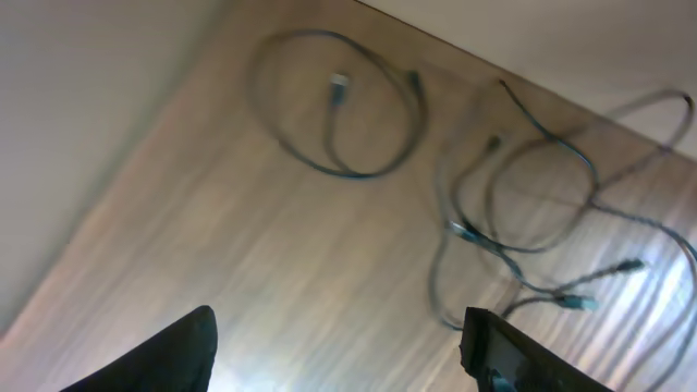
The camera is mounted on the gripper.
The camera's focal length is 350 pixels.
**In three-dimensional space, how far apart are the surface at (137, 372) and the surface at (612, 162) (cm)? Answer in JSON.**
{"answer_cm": 46.9}

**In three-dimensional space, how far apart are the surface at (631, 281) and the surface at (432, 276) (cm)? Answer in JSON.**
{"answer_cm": 20.1}

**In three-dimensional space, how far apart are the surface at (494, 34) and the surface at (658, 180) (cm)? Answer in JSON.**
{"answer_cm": 23.4}

